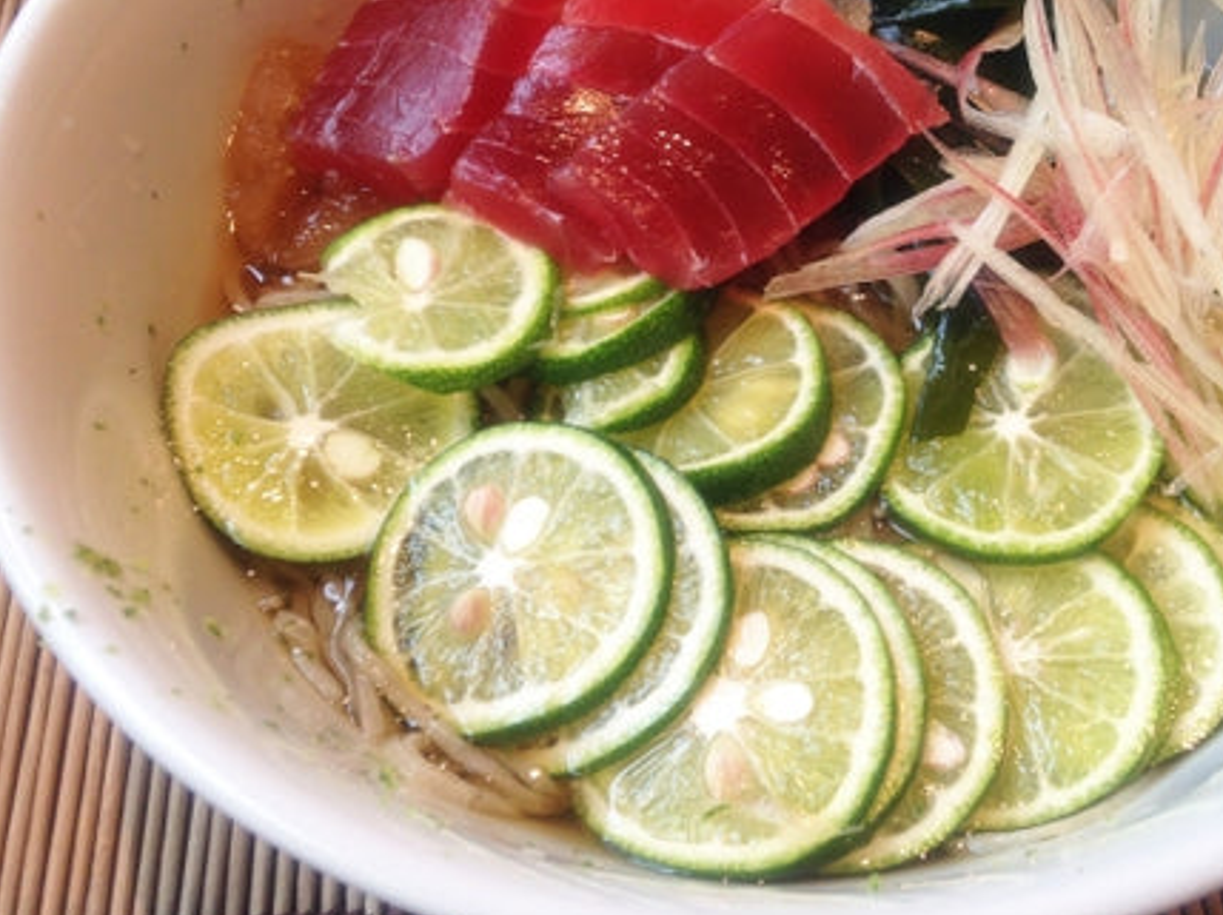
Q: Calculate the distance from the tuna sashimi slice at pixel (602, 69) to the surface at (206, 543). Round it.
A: 8 centimetres
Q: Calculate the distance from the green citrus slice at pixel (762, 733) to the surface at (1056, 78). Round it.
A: 10 centimetres
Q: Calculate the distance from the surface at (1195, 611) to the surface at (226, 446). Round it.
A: 12 centimetres
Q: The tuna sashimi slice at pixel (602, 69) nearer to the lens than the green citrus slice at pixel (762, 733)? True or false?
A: False
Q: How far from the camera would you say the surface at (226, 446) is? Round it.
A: 25 centimetres
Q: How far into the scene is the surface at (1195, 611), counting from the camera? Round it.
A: 25 centimetres
